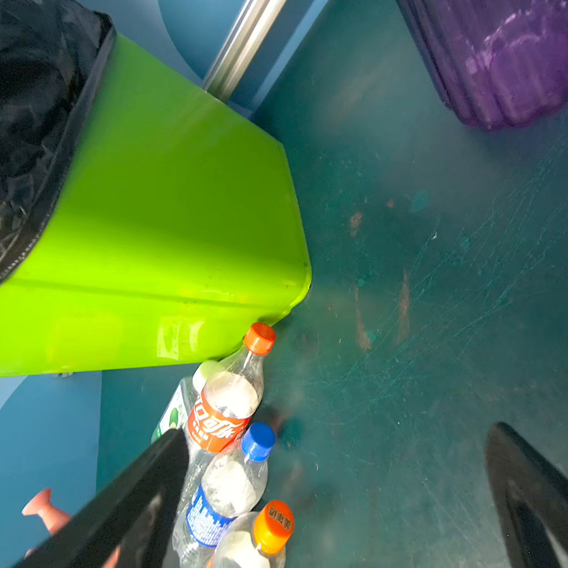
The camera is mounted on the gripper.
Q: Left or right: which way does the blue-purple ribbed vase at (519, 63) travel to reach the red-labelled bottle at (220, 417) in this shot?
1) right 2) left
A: 2)
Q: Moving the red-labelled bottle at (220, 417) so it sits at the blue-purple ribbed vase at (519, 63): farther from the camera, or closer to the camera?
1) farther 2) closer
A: 2)
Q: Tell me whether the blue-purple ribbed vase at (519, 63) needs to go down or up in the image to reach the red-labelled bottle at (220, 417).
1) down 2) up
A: 1)
